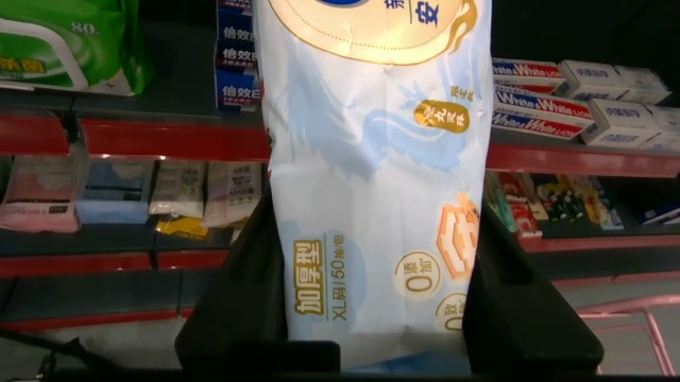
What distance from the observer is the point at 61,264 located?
0.652 m

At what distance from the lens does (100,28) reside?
27.1 cm

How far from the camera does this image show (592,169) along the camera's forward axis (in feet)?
1.746

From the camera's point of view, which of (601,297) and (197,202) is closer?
(197,202)

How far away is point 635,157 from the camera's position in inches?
21.01

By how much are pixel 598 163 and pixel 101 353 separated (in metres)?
1.255

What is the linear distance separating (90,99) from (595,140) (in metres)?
0.638

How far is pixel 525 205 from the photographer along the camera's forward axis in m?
0.998

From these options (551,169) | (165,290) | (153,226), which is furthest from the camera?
(165,290)

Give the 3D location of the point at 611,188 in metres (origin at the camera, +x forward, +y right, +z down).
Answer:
(1.131, 0.915, -0.019)

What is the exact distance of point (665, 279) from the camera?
5.214 feet

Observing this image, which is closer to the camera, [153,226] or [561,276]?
[153,226]

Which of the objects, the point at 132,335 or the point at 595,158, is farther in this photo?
the point at 132,335

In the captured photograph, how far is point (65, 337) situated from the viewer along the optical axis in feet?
3.217

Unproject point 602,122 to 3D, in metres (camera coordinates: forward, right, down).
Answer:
(0.486, 0.381, -0.101)

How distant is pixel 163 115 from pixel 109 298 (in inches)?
32.18

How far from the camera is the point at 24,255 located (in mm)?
627

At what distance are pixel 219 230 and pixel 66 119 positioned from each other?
0.421 metres

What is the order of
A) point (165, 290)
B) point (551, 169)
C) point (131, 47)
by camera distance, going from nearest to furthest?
1. point (131, 47)
2. point (551, 169)
3. point (165, 290)

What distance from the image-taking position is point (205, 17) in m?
0.426

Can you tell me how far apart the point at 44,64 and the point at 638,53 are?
84.9cm

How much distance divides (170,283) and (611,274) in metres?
1.709

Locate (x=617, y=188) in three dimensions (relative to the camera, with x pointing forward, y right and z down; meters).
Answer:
(1.137, 0.941, -0.019)
